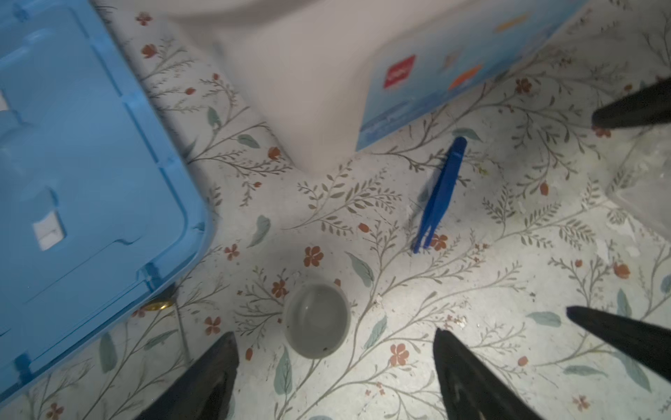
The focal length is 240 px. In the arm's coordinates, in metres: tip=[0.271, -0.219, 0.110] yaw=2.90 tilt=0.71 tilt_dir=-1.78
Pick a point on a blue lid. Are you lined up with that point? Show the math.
Blue lid: pixel (106, 226)
Where the gripper would land if lowered straight down: (336, 310)
Error right in the image ~ -0.194 m
Error up in the image ~ 0.064 m
Image right, in the arm's axes = (cos(yaw), sin(yaw)) = (cos(2.90), sin(2.90)) = (-0.971, 0.239)
Image up, in the arm's axes = (-sin(yaw), cos(yaw)) = (-0.239, -0.971)
Move = error right * image right + error up * image up = -0.194 * (-0.971, 0.239) + 0.064 * (-0.239, -0.971) = (0.173, -0.109) m
Goal = tip + move = (0.271, -0.219) + (0.173, -0.109) = (0.444, -0.328) m
Length of the move = sqrt(0.173**2 + (-0.109)**2) = 0.204 m
Lined up (within 0.02 m)? 0.204 >= 0.02, so no
